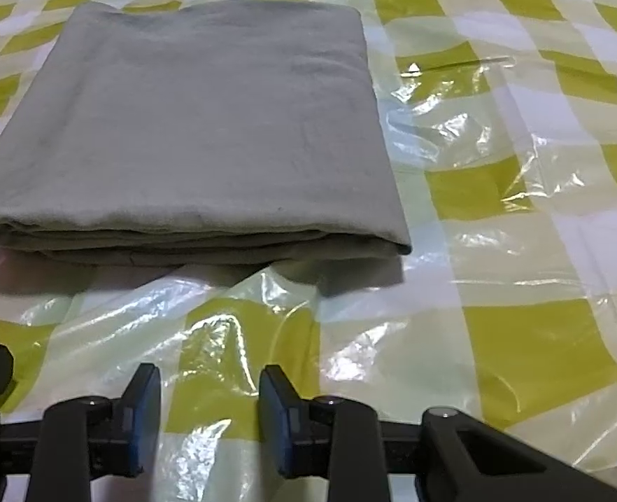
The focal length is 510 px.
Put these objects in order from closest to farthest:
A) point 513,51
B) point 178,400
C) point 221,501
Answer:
point 221,501, point 178,400, point 513,51

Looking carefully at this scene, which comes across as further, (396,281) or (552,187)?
(552,187)

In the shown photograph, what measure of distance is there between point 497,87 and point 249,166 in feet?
0.598

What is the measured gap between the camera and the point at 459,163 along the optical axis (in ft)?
0.907

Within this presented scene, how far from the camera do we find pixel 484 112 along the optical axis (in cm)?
30.1

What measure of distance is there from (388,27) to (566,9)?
18.4cm

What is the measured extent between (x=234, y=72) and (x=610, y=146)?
0.780 feet

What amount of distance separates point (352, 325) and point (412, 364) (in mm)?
30

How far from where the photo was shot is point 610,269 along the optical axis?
0.206 meters

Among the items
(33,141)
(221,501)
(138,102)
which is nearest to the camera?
(221,501)

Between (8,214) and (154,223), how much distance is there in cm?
6.5

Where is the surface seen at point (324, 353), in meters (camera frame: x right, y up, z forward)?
(0.007, -0.039, 0.194)

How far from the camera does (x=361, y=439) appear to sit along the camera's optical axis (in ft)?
0.273

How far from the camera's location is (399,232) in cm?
21.0

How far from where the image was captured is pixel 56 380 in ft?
0.578

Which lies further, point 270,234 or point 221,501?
point 270,234

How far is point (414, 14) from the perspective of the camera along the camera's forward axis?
15.54 inches

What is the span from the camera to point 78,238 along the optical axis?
212 millimetres

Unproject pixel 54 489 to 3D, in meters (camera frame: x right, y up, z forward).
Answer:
(-0.033, -0.033, 0.058)

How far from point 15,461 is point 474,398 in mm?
147

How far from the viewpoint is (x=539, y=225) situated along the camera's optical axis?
9.32 inches

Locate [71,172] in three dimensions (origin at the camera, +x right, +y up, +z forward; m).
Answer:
(-0.112, 0.038, 0.228)

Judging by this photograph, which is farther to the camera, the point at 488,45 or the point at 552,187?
the point at 488,45
